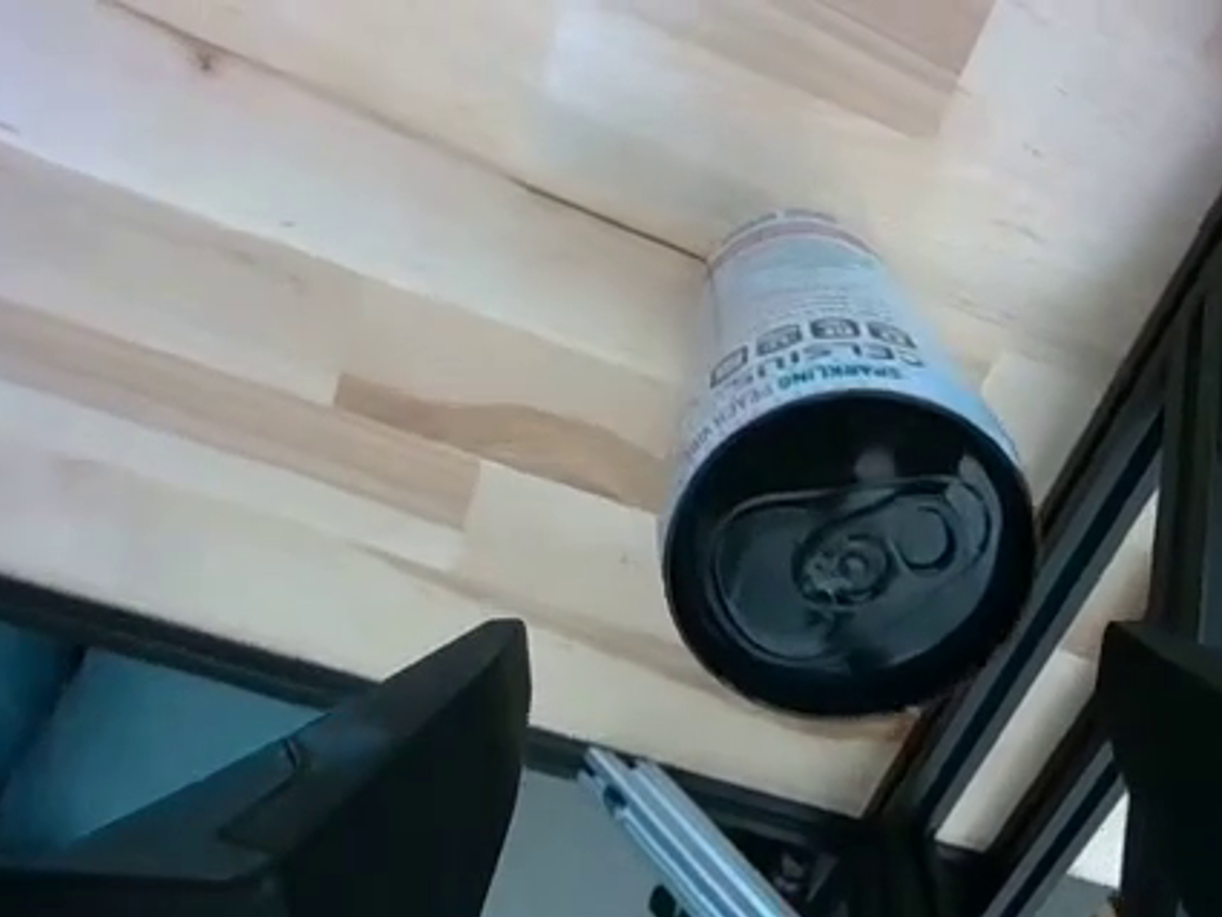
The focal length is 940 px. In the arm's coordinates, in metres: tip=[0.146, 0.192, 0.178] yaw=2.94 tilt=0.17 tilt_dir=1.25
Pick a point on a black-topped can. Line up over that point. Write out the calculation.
Black-topped can: at (849, 536)
Going straight down, the gripper lands at: (828, 539)
Error right in the picture ≈ 0.003 m
Error up in the picture ≈ 0.001 m
Picture right, in the arm's axes = (cos(yaw), sin(yaw)) = (cos(2.94), sin(2.94)) = (-0.980, 0.200)
Picture up, in the arm's axes = (-sin(yaw), cos(yaw)) = (-0.200, -0.980)
Move = error right · picture right + error up · picture up = 0.003 · (-0.980, 0.200) + 0.001 · (-0.200, -0.980) = (-0.003, 0.000) m
New position = tip + move = (0.146, 0.192) + (-0.003, 0.000) = (0.143, 0.192) m
Distance to move = √((-0.003)² + 0.000²) = 0.003 m
Lined up before moving (within 0.02 m)? 0.003 < 0.02, so yes
